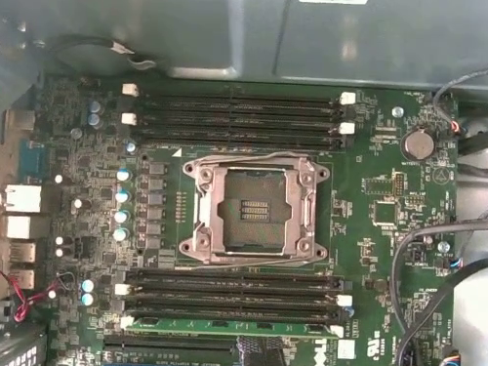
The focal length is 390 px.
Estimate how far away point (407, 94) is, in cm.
27.8
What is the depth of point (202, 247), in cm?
26.8
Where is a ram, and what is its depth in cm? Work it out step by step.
Location: (225, 327)
Edge pixels: (130, 324), (330, 331)
Span in the image = √((330 - 130)² + (331 - 324)²) = 200 px
True span ≈ 12.9 cm
Depth = focal length × true span / span in the image = 390 × 12.9 / 200 = 25.2 cm
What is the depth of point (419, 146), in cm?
27.1
